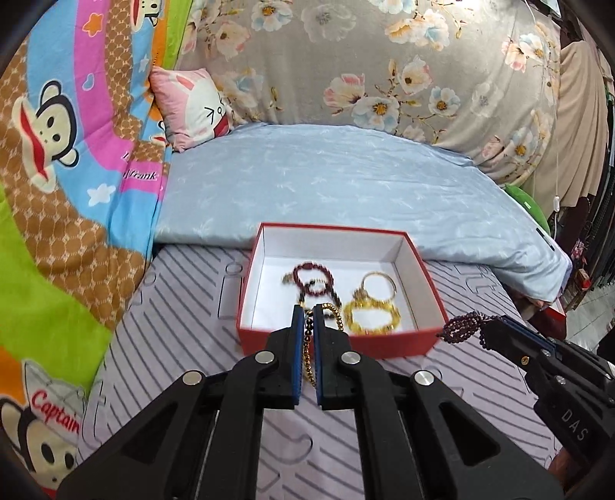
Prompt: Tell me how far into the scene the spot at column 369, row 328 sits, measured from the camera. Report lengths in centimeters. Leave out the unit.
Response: 28.5

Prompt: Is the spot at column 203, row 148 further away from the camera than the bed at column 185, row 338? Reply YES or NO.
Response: YES

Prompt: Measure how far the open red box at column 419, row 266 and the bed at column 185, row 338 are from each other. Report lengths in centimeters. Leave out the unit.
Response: 32.4

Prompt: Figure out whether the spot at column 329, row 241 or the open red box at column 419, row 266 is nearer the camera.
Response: open red box at column 419, row 266

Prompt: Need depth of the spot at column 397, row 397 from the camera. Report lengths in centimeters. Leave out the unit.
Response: 6.2

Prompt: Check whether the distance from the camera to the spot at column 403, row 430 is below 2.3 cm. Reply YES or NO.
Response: NO

